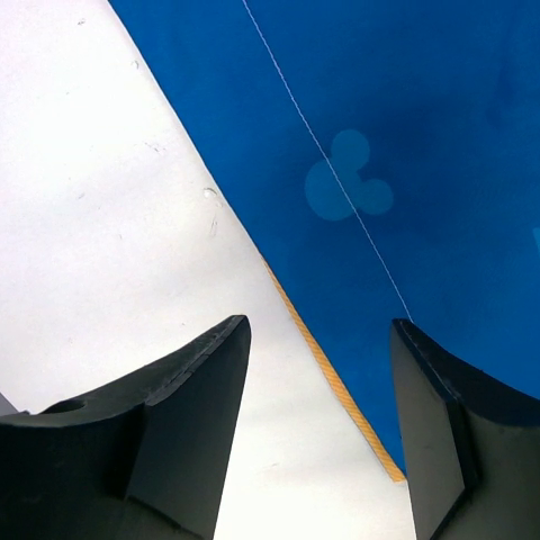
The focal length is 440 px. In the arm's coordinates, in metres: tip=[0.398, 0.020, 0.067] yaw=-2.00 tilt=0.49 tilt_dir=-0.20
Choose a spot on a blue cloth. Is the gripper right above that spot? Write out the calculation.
Blue cloth: at (486, 147)
Going straight down, the gripper lands at: (335, 275)
Offset right in the picture ≈ 0.055 m
Offset up in the picture ≈ 0.055 m
Picture right, in the arm's axes = (cos(yaw), sin(yaw)) = (cos(-2.00), sin(-2.00)) = (-0.416, -0.909)
Picture up, in the arm's axes = (-sin(yaw), cos(yaw)) = (0.909, -0.416)
Move = offset right × picture right + offset up × picture up = 0.055 × (-0.416, -0.909) + 0.055 × (0.909, -0.416) = (0.027, -0.073) m
Goal = tip + move = (0.398, 0.020) + (0.027, -0.073) = (0.425, -0.053) m
Distance to move = √(0.027² + (-0.073)²) = 0.078 m
Lined up (within 0.02 m)? 0.078 ≥ 0.02, so no
